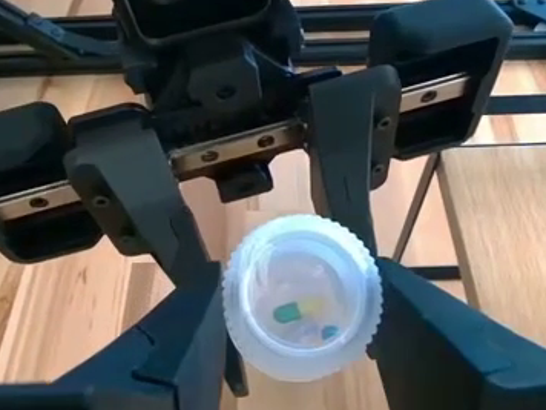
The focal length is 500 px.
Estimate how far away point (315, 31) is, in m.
0.531
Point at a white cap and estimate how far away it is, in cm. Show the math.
Pixel: (301, 284)
Opposite edges: (302, 215), (302, 380)
Apparent size = 380 - 215 = 165 px
Physical size ~ 3.2 cm
Depth = focal length * physical size / apparent size = 500 * 3.2 / 165 = 9.7 cm
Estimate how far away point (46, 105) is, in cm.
15.0
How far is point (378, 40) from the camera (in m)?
0.166
